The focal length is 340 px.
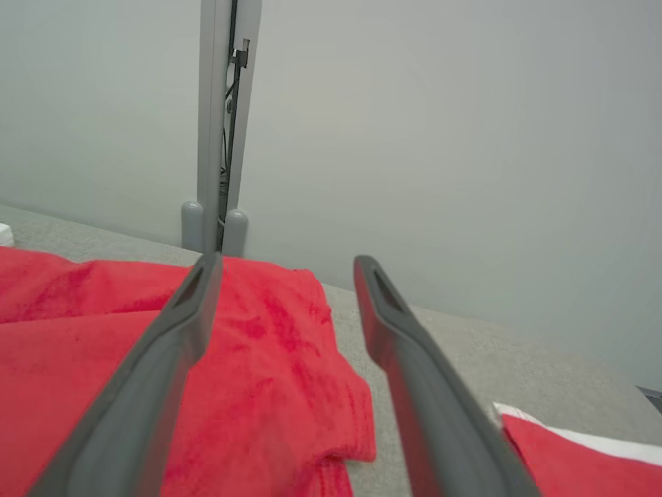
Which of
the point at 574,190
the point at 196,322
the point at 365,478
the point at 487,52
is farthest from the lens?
the point at 574,190

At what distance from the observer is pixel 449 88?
0.449 meters

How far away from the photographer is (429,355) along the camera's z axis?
0.251 ft

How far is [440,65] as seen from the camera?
43.5cm

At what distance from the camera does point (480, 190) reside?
0.528m

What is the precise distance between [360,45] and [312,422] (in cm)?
42.0

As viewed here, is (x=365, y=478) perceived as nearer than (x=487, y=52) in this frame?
Yes

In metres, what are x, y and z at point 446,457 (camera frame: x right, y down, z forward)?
(0.019, 0.035, 0.059)

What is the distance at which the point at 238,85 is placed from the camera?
450 mm

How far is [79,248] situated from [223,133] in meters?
0.272

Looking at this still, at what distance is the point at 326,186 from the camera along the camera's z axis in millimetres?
531

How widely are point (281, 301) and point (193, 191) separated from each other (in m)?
0.341

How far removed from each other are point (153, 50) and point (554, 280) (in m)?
0.717

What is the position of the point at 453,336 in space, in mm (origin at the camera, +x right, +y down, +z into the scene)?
(115, 83, 337)

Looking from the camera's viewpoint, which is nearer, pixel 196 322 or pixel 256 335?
pixel 196 322

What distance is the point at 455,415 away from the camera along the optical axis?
65 millimetres

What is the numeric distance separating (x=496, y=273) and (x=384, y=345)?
1.935 feet

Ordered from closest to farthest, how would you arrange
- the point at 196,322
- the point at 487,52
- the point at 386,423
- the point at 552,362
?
the point at 196,322 < the point at 386,423 < the point at 552,362 < the point at 487,52

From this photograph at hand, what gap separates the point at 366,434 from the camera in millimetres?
215

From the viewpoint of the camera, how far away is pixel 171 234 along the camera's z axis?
1.903 ft

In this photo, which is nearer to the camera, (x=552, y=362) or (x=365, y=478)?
(x=365, y=478)

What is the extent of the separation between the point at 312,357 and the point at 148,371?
19.5cm

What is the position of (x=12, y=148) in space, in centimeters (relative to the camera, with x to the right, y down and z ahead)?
(-52.0, -16.4, 48.6)
